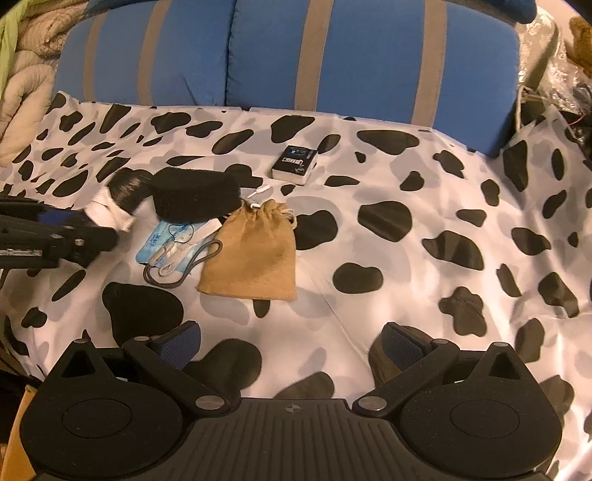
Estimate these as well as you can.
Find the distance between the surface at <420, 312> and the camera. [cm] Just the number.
24.2
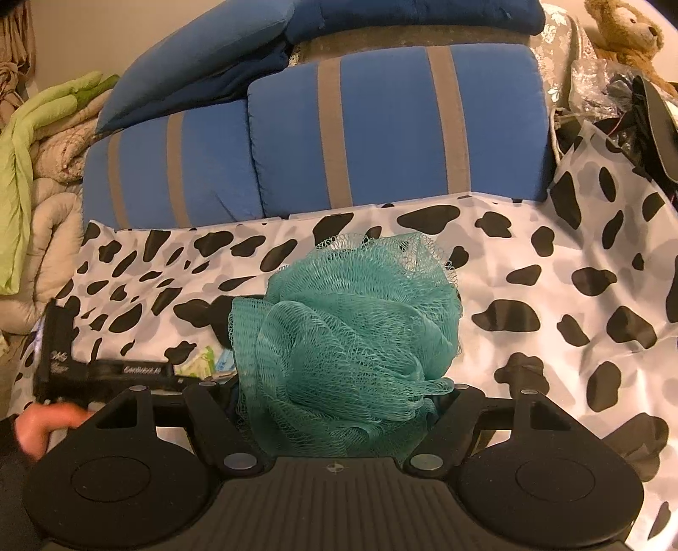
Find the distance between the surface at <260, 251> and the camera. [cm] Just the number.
58.7
